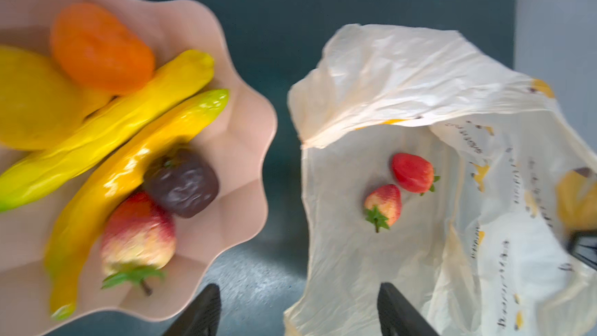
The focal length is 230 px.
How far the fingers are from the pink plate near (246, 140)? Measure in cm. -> about 16.4 cm
